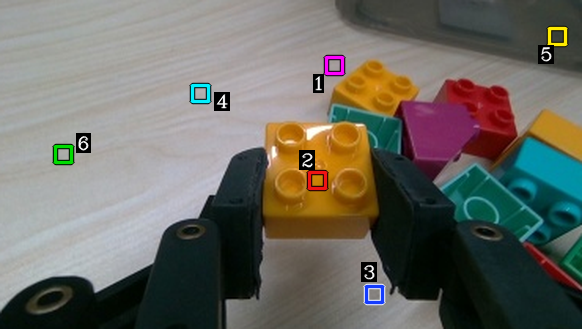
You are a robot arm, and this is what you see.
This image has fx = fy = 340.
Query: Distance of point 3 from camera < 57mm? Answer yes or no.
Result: No
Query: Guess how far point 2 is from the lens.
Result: About 95mm
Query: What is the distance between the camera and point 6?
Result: About 155mm
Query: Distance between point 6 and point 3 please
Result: About 148mm
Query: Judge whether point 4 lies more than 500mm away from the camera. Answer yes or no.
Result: No
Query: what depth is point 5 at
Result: About 236mm
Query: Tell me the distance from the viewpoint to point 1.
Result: About 205mm
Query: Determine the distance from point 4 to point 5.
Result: About 245mm
